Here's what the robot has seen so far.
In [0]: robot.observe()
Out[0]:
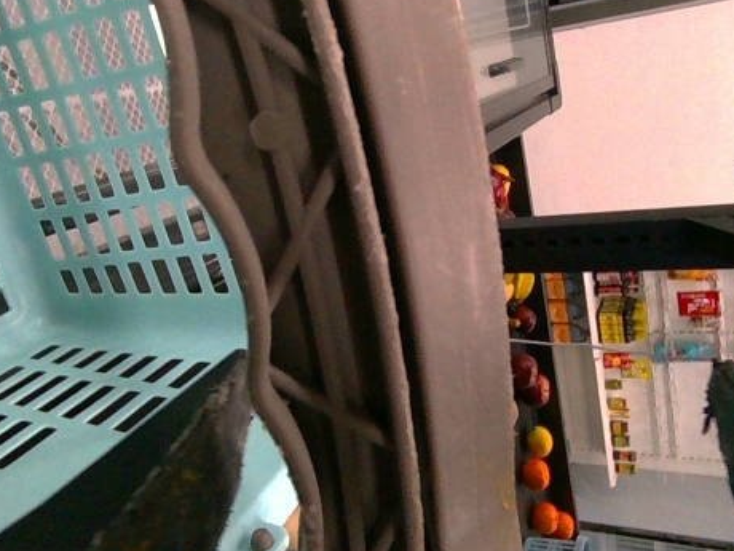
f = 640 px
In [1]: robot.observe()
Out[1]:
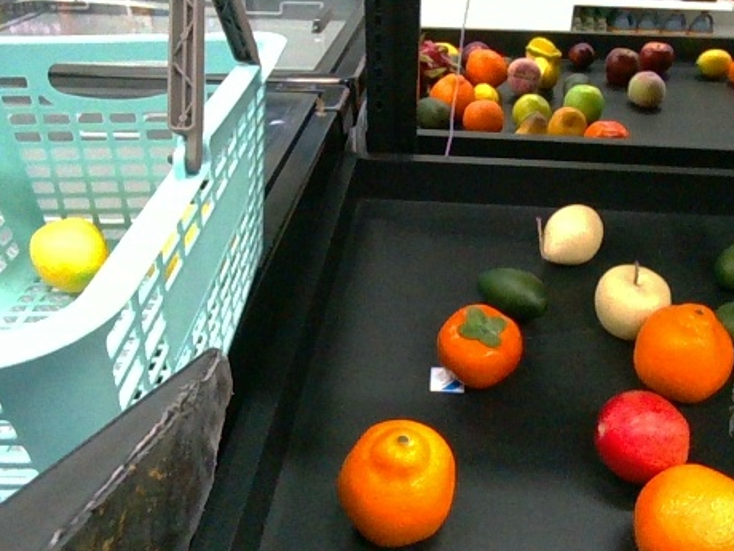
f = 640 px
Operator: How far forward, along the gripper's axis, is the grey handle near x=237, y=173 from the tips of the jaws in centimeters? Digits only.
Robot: 30.3
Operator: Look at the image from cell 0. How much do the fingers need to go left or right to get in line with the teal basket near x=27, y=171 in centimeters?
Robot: left by 20.4
